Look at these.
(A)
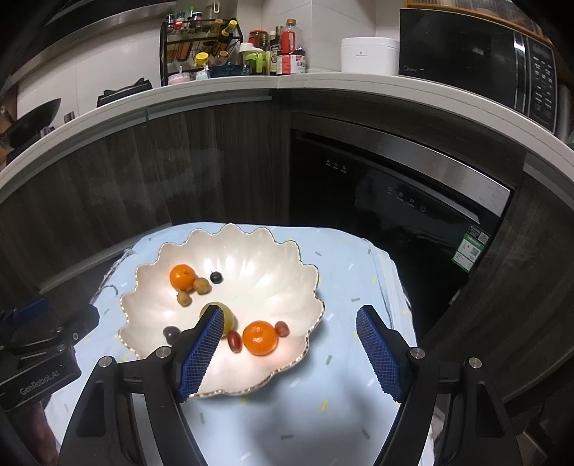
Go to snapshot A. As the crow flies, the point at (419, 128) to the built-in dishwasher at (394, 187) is 13.3 cm.
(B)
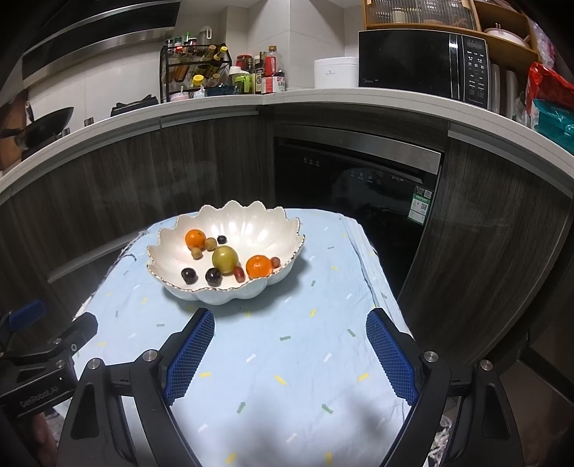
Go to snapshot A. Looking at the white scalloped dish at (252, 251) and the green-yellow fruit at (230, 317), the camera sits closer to the green-yellow fruit.
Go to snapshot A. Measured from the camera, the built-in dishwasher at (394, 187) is 39.7 cm away.
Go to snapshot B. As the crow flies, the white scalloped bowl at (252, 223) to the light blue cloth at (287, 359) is 30.7 cm.
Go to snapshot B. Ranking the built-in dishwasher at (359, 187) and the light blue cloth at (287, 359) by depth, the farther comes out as the built-in dishwasher.
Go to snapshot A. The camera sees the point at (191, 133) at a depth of 48.0 cm.
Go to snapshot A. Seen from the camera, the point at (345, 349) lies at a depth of 27.1 cm.
